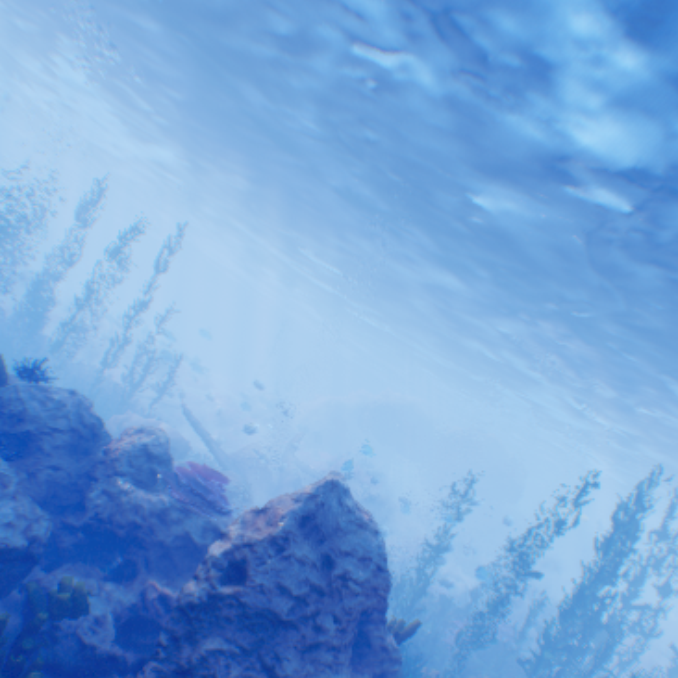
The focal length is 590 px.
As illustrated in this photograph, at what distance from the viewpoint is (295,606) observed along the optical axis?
6993 mm

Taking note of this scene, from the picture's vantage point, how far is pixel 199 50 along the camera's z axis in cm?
1979

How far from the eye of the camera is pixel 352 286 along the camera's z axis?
38.7 metres

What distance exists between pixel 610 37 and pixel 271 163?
17.2 meters

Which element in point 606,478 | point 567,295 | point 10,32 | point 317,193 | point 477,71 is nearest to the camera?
point 477,71

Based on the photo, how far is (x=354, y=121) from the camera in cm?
1791

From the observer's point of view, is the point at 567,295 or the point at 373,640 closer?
the point at 373,640

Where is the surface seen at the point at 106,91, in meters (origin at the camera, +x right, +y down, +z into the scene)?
(-10.81, -11.12, 30.14)

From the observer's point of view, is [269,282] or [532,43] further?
[269,282]

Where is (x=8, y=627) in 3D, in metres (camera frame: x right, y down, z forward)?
(-4.49, 3.91, 7.50)

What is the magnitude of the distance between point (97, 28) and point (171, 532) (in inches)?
798

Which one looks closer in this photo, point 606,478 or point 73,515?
point 73,515

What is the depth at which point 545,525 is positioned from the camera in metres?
51.4

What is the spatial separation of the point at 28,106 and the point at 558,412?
42553 millimetres

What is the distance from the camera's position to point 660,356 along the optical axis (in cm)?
2029

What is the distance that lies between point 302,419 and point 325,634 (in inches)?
1470

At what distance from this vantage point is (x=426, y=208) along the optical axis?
2051cm

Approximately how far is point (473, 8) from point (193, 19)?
9665mm

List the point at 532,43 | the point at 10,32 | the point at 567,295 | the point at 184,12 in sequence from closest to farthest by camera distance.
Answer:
the point at 532,43
the point at 184,12
the point at 567,295
the point at 10,32

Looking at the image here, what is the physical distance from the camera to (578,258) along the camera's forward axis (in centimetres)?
1738

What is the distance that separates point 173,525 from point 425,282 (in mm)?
20872

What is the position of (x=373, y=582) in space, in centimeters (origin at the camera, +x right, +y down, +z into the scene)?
(47, 330, 753)

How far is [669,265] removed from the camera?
15.0 m
